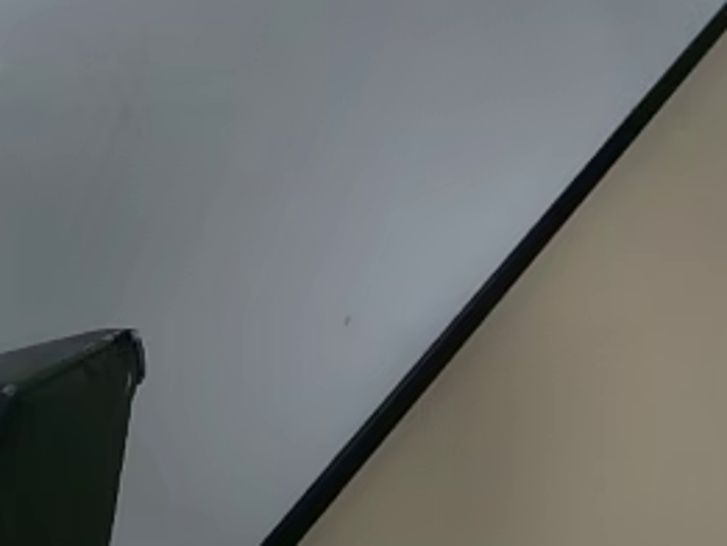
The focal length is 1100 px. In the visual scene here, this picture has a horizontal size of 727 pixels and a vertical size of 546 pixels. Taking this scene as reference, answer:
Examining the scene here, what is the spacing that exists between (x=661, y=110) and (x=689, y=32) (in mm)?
25

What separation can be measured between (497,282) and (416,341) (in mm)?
21

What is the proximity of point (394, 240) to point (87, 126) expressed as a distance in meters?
0.059

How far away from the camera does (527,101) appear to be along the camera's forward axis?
21.6cm

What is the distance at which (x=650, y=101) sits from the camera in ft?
0.778

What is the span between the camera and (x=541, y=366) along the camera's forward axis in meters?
0.195

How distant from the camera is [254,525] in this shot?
174mm

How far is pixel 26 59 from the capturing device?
0.516 feet

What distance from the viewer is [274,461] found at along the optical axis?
0.178 metres

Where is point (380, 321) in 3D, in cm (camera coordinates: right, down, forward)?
(0.3, 0.9, 19.3)

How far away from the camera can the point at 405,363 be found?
7.65 inches

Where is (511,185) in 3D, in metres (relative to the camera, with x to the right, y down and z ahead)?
(0.029, -0.017, 0.212)

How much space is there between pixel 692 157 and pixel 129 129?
12.0 centimetres

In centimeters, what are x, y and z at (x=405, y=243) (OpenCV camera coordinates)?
(0.8, -0.5, 19.7)

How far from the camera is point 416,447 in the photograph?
0.185 meters

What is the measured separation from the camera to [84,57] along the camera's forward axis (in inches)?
6.39
